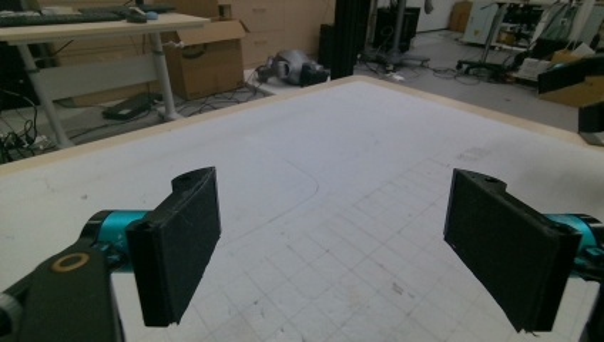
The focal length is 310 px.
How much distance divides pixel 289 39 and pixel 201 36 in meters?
1.112

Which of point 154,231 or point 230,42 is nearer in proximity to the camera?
point 154,231

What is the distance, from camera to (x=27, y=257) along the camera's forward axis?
0.227 meters

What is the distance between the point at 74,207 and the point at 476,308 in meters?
0.333

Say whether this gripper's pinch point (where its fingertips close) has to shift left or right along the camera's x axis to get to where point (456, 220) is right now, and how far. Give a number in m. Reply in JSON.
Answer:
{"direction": "right", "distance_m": 0.039}

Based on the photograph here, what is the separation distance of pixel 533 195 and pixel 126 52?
94.37 inches

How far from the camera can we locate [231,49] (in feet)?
7.725

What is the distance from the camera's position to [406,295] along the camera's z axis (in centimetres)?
20.7

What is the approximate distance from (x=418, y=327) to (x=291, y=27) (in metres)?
3.152

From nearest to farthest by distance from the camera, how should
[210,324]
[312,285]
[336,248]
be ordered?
[210,324], [312,285], [336,248]

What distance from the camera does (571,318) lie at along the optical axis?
0.644 ft

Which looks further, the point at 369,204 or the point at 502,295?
the point at 369,204

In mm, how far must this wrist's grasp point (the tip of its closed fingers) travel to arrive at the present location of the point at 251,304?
124

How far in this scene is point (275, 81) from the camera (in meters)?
2.595

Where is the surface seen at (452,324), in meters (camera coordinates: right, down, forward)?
(0.093, 0.095, 0.191)

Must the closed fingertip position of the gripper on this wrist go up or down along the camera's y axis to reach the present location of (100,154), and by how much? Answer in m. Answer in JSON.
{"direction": "up", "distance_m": 0.027}

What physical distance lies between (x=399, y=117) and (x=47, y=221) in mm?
440

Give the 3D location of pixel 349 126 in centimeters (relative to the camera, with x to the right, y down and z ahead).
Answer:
(6.7, -6.4, 44.0)

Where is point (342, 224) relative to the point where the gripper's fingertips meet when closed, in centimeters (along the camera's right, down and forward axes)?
(2.5, 3.8, 15.2)

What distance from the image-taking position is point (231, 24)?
226.0 centimetres

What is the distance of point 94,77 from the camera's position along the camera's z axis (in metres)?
1.569

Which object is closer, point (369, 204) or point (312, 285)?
point (312, 285)

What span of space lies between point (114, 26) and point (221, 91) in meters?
1.229

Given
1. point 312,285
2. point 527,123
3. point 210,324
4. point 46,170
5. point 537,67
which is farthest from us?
point 537,67

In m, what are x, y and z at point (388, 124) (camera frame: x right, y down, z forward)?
(0.124, -0.067, 0.448)

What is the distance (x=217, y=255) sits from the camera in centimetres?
23.3

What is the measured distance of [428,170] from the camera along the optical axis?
34.4cm
